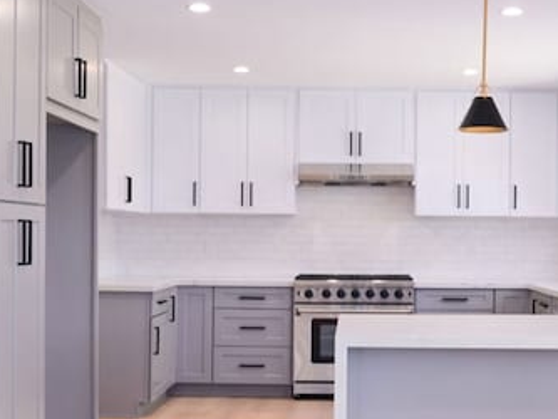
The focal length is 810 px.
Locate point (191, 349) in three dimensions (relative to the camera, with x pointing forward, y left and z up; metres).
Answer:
(6.20, 0.66, -1.06)

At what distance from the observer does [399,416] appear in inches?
115

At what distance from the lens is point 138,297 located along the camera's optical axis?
5.55m

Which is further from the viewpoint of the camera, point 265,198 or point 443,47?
point 265,198

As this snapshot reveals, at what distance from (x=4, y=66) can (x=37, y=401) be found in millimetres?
1456

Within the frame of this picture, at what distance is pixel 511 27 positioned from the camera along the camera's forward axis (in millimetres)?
4405

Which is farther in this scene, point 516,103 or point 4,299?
point 516,103

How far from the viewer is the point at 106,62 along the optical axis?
569cm

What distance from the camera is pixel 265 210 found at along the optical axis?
647 cm

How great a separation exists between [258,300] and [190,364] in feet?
2.32

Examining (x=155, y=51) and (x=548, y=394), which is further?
(x=155, y=51)

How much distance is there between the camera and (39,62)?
3668mm

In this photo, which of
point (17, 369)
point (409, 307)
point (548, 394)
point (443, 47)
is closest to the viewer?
point (548, 394)

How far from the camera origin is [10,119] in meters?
3.38

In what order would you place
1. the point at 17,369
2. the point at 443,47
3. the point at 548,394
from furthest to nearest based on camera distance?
the point at 443,47, the point at 17,369, the point at 548,394

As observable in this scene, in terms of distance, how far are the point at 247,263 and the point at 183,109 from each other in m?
1.36

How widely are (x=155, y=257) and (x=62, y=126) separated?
2.53 m

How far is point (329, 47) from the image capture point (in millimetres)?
5027

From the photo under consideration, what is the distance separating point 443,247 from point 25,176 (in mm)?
4000

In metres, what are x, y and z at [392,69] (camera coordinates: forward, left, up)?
(5.61, -0.80, 0.98)

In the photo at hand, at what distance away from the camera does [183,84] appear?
6.51 metres

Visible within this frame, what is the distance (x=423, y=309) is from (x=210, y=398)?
69.4 inches

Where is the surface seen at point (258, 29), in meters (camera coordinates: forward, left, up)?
(4.69, 0.11, 1.03)
